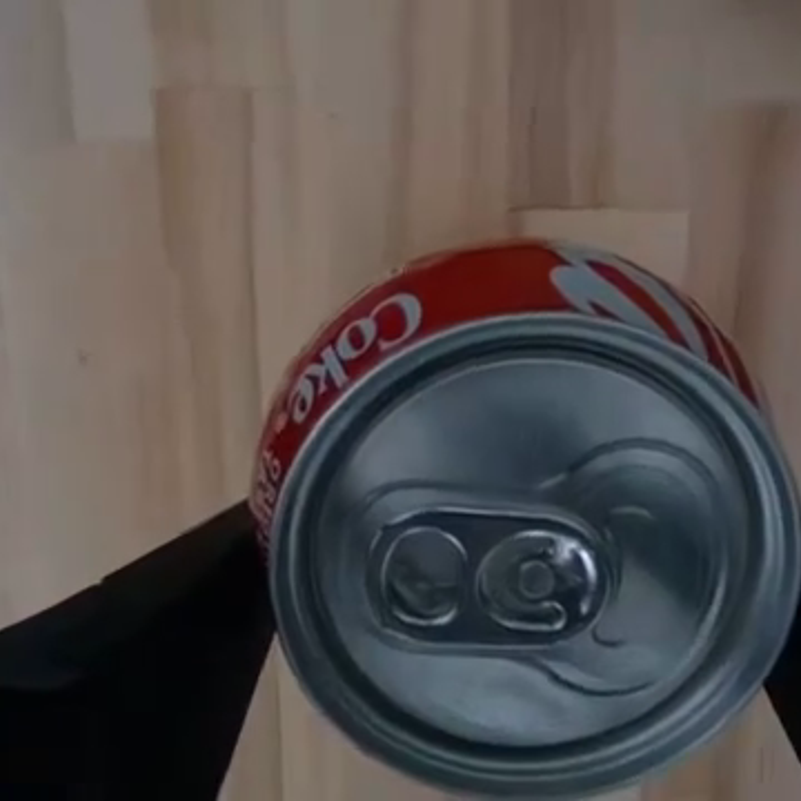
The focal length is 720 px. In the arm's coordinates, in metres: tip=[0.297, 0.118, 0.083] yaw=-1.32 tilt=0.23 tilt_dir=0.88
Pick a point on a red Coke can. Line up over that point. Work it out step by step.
Red Coke can: at (532, 523)
Where the gripper would land: (511, 532)
Offset right in the image ≈ 0.003 m
Offset up in the image ≈ 0.012 m
Image right, in the arm's axes = (cos(yaw), sin(yaw)) = (cos(-1.32), sin(-1.32)) = (0.248, -0.969)
Image up, in the arm's axes = (-sin(yaw), cos(yaw)) = (0.969, 0.248)
Move = offset right × image right + offset up × image up = 0.003 × (0.248, -0.969) + 0.012 × (0.969, 0.248) = (0.012, 0.000) m
Target = tip + move = (0.297, 0.118) + (0.012, 0.000) = (0.309, 0.118) m
Length of the move = √(0.012² + 0.000²) = 0.012 m
Lined up already (within 0.02 m)? 0.012 < 0.02, so yes
